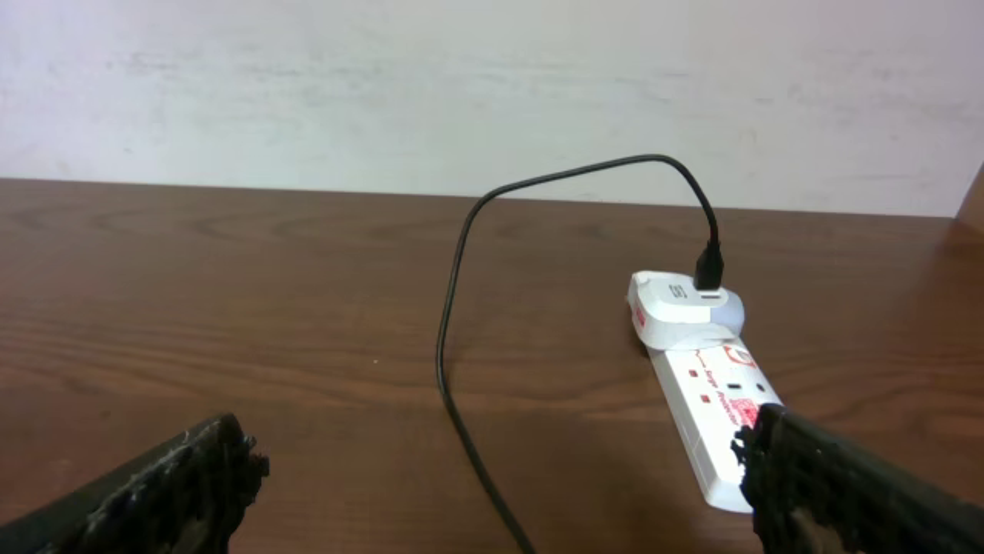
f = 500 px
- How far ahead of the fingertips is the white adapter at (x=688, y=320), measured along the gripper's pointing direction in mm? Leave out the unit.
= 213
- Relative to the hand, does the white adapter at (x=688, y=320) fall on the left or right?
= right
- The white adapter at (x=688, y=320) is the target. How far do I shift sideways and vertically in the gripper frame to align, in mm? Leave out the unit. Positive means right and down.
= [130, 92]
